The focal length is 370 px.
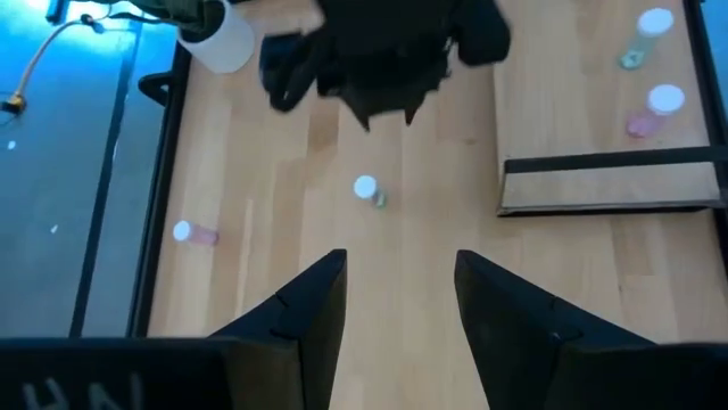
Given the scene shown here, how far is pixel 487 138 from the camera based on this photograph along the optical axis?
47.0 cm

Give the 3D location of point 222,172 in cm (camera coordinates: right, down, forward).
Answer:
(-22.7, -5.7, 57.5)

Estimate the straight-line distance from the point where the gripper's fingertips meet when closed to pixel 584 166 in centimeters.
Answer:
21.5

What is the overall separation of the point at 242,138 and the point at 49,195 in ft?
6.45

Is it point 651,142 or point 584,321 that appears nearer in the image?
point 584,321

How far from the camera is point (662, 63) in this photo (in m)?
0.39

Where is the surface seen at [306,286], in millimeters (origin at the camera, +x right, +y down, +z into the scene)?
(-13, 17, 81)

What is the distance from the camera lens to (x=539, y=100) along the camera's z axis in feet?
1.37

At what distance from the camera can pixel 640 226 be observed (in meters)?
0.40

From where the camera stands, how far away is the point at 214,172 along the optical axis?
581 mm

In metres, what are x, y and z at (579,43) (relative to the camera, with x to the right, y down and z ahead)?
(0.245, -0.190, 0.420)

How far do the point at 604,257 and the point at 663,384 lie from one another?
1.397 ft

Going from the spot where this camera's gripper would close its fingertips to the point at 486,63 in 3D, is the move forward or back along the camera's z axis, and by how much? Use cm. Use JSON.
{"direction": "forward", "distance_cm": 15.9}

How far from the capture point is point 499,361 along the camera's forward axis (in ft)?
0.26

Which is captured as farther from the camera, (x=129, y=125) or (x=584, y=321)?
(x=129, y=125)

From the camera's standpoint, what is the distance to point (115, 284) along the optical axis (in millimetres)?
1635

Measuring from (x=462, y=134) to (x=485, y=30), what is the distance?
0.23 metres

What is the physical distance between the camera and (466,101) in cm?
49.0

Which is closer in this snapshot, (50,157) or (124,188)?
(124,188)

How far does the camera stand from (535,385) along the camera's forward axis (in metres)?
0.07

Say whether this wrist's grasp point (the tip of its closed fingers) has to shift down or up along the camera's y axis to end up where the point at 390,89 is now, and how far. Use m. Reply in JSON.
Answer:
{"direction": "up", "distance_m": 0.097}

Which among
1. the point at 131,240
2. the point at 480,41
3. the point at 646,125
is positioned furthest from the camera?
the point at 131,240

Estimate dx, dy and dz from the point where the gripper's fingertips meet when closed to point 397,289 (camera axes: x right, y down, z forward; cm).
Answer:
(2.7, 8.1, 34.5)

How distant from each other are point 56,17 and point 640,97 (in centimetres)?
311.3

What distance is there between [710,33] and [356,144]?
16.77 inches

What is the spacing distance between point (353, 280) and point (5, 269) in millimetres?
2286

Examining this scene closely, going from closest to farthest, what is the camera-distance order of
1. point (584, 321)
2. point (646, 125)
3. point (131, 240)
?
point (584, 321), point (646, 125), point (131, 240)
